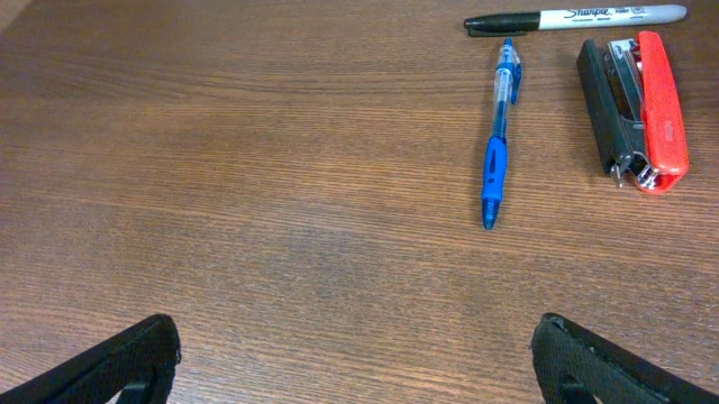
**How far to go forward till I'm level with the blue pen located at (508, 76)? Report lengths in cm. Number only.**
17

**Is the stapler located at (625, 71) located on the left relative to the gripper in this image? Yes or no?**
No.

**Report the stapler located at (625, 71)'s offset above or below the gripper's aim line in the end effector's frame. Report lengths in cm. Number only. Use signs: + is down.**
-5

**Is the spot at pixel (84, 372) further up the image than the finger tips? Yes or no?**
No.

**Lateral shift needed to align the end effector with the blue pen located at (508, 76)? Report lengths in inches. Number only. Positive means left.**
-4

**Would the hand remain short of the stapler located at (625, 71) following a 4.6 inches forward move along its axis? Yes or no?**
Yes.

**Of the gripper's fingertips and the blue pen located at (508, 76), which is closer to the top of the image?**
The blue pen located at (508, 76).

